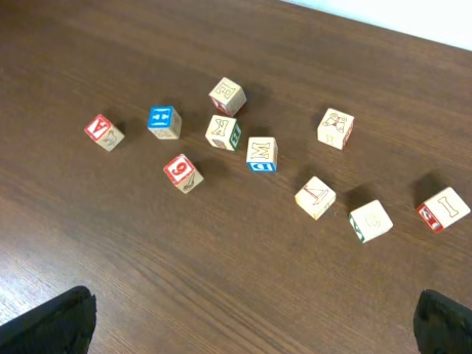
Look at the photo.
**Question:** How should the gripper move laterally to back off from the light-wood block at (x=105, y=133): to the right or to the left?
**Answer:** right

**Question:** State whether the sketch cube at (x=335, y=127) lies to the right or left of the light-wood block at (x=105, y=133) as seen in the image.
**Answer:** right

